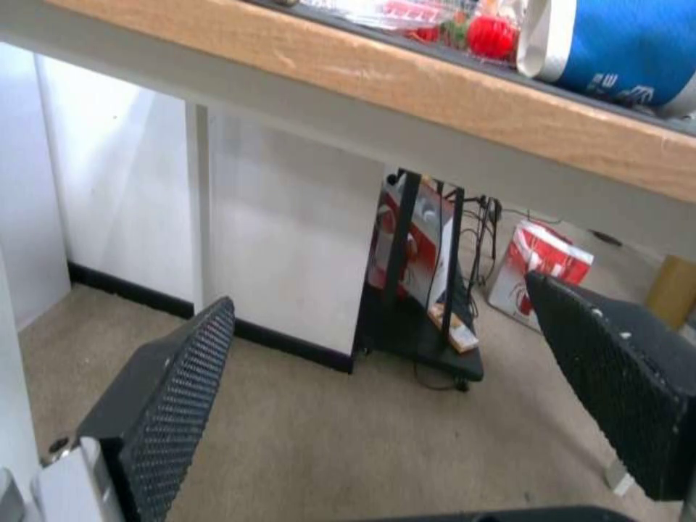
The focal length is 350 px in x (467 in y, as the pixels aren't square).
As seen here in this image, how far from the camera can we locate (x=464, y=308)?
1.328 meters

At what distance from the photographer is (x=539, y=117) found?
0.551 ft

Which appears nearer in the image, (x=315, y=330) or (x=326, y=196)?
(x=326, y=196)

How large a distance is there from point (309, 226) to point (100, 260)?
0.670 m

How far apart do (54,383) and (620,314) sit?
3.621ft

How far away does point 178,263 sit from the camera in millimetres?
1022

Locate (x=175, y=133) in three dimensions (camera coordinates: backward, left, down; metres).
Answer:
(-0.884, 0.441, -0.255)

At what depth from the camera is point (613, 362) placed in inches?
3.11

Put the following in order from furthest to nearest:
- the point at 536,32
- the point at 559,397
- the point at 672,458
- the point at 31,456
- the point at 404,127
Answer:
1. the point at 559,397
2. the point at 31,456
3. the point at 536,32
4. the point at 404,127
5. the point at 672,458

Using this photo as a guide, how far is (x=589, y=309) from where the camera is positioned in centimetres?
8.8

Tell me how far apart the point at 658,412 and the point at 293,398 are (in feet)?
3.125

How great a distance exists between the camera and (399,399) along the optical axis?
1.043 meters

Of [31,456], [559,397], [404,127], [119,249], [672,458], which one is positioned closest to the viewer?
[672,458]

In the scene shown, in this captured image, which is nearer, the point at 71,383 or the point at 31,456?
the point at 31,456

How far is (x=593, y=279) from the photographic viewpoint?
2024 millimetres

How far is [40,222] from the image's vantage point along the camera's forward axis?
3.033 feet

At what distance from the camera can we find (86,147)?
92.8cm

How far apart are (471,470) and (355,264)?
1.674ft

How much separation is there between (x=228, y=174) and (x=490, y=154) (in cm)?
81.8

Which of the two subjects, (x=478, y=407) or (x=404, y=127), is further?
(x=478, y=407)

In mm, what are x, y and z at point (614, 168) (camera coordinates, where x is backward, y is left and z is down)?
(-170, -130, -36)

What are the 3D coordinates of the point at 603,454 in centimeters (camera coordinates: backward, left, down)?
(-107.6, -78.5, 43.3)

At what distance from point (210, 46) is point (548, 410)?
129.8 centimetres
